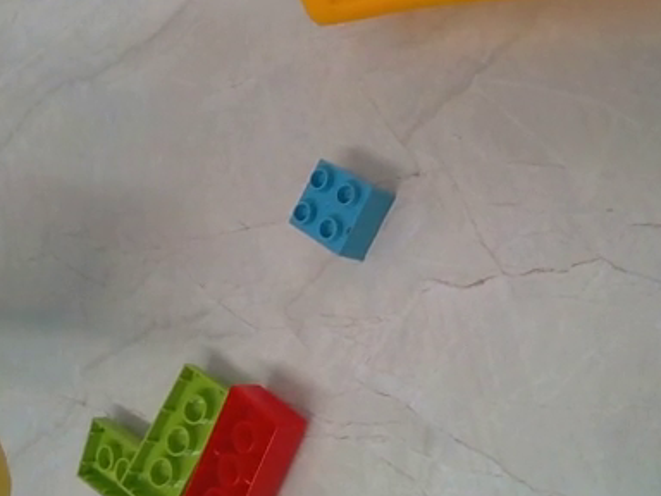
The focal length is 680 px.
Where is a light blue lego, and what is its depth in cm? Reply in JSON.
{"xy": [339, 210], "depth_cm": 28.3}
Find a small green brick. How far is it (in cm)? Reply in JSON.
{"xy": [171, 448], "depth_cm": 31.2}
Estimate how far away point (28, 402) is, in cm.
41.3
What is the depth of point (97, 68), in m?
0.444
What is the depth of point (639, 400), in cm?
22.0
